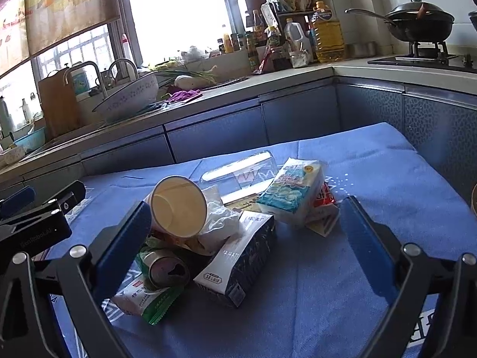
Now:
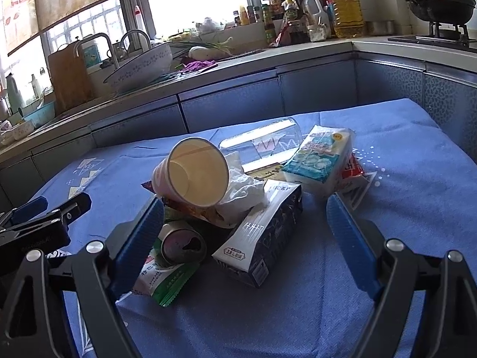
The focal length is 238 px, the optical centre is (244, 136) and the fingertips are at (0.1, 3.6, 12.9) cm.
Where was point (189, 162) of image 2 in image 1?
[172, 197]
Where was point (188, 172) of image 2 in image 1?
[171, 205]
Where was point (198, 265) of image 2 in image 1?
[183, 289]
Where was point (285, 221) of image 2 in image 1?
[259, 249]
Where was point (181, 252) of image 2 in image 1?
[167, 277]
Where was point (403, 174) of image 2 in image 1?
[374, 201]
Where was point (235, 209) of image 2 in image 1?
[214, 238]
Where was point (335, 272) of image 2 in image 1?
[306, 293]
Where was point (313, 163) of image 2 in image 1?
[285, 195]
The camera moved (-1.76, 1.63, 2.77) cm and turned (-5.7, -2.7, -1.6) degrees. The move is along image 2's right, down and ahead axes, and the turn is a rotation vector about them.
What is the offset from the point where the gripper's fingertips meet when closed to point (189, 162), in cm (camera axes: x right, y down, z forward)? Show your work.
Match in image 1: (172, 197)
Lens distortion: small
Corrected for the turn = (172, 197) rotated by (5.7, 2.7, 1.6) degrees = (184, 170)
Parallax in y = 170 − 162 = 8 px, too small to triangulate
Estimated depth ≈ 24.1 cm
Right of the camera = (x − centre x) × depth / focal length = (189 − 244) × 24.1 / 238 = -5.6 cm
Down from the camera = (y − centre y) × depth / focal length = (162 − 136) × 24.1 / 238 = 2.6 cm
Offset = (right, down, depth) − fingertips = (-5.6, 2.6, 24.1) − (0.1, 3.6, 12.9) = (-5.7, -1.0, 11.2) cm
Between the fingers? no
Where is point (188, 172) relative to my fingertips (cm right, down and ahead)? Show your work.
Match in image 1: (171, 205)
Lens distortion: small
Corrected for the turn = (171, 205) rotated by (5.7, 2.7, 1.6) degrees = (183, 177)
Parallax in x = 183 − 188 = -5 px, too small to triangulate
Estimated depth ≈ 23.7 cm
Right of the camera ≈ -5.8 cm
Down from the camera ≈ 3.6 cm
Offset = (right, down, depth) − fingertips = (-5.8, 3.6, 23.7) − (0.1, 3.6, 12.9) = (-5.9, 0.0, 10.8) cm
Between the fingers? no
